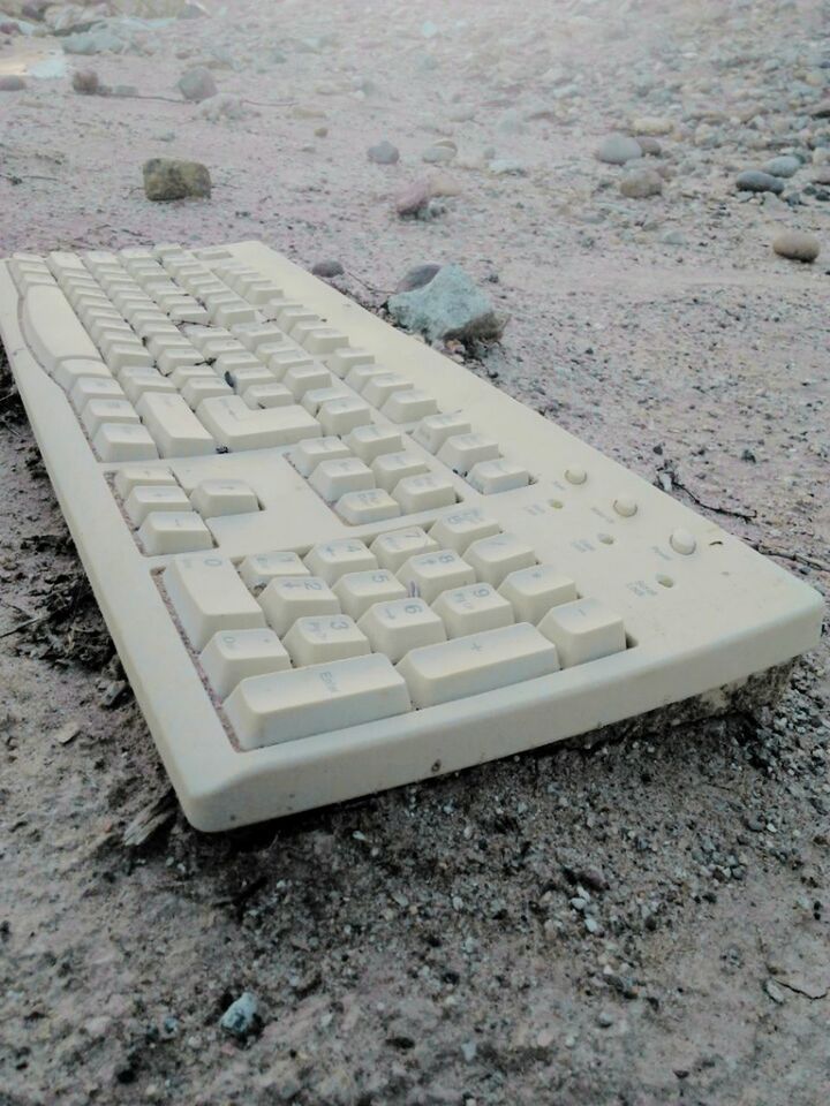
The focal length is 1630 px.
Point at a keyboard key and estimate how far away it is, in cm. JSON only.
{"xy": [315, 701], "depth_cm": 31.8}
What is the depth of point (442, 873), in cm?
33.2
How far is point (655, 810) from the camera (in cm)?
34.9
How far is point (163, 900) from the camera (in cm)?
32.3
